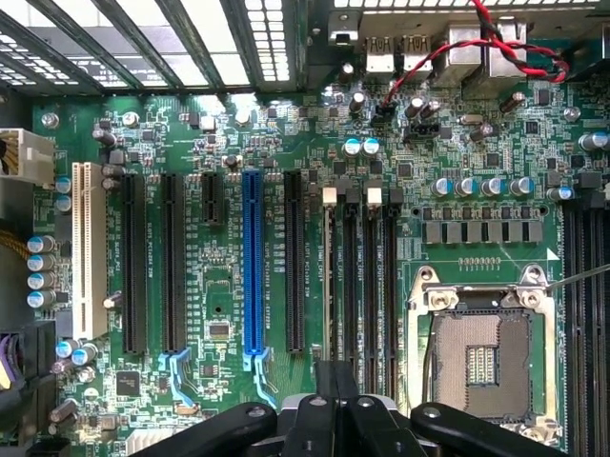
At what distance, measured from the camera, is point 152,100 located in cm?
19.5

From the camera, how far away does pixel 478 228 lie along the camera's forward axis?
0.189 m

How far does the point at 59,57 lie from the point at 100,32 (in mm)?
32

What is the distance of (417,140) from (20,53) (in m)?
0.182

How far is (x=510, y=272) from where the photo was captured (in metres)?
0.193

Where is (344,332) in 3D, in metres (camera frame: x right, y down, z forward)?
(0.021, 0.051, 0.192)

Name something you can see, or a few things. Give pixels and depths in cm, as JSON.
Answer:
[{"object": "square CPU socket", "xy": [482, 358], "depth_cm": 19.2}]

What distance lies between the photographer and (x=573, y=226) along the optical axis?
18.9 cm

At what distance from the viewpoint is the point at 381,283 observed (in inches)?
7.57

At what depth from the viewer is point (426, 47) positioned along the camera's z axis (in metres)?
0.179

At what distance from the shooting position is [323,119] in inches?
7.68

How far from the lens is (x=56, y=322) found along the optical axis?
7.57 inches

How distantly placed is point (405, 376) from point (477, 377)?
37 mm

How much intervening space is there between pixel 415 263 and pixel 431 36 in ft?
0.363

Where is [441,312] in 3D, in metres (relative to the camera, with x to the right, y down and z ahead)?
(0.070, 0.041, 0.192)
